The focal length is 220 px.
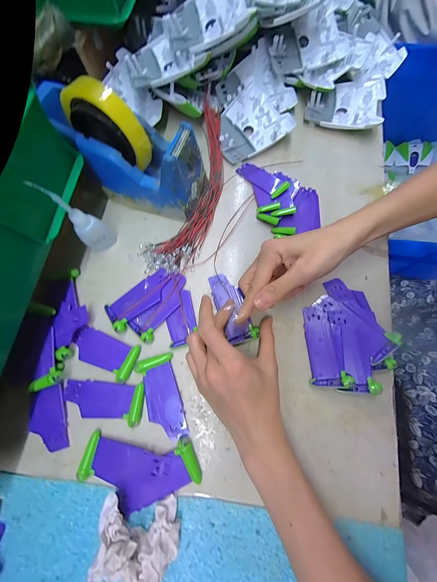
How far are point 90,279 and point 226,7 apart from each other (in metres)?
0.39

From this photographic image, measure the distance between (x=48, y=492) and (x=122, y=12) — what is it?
0.55 m

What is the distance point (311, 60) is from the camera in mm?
325

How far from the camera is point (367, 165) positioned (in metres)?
0.32

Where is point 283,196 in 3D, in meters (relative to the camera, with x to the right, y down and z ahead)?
(0.090, -0.132, 0.303)

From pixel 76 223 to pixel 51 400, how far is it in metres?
0.20

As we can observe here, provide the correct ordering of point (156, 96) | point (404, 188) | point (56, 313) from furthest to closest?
point (156, 96)
point (56, 313)
point (404, 188)

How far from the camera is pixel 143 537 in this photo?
0.21 metres

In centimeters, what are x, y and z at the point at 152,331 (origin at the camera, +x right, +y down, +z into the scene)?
(-7.9, 4.9, 26.4)

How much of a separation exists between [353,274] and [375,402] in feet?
0.49

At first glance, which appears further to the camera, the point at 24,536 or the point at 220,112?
the point at 220,112

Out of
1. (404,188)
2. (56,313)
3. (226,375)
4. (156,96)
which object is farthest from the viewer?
(156,96)

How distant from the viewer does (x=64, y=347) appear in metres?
0.26

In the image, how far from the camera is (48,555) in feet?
0.69

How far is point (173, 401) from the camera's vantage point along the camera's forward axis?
0.24 m

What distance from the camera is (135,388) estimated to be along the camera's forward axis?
0.25m

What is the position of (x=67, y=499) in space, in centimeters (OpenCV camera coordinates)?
(-15.6, 21.5, 22.5)

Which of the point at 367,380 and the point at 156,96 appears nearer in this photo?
the point at 367,380

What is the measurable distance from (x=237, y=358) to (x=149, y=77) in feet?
1.27

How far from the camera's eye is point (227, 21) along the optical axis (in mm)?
277

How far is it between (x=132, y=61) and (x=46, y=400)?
0.43m

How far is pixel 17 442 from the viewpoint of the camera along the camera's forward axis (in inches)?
9.49

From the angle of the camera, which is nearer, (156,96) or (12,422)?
(12,422)
